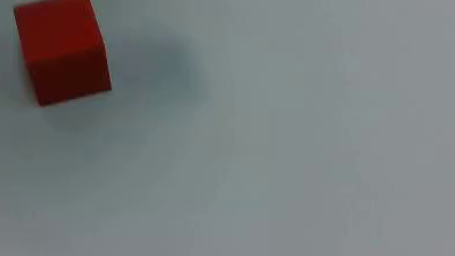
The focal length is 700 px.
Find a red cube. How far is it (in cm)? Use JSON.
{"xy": [63, 50], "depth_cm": 42.7}
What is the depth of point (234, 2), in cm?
50.7
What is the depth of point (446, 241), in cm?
39.6
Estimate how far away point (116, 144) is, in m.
0.445
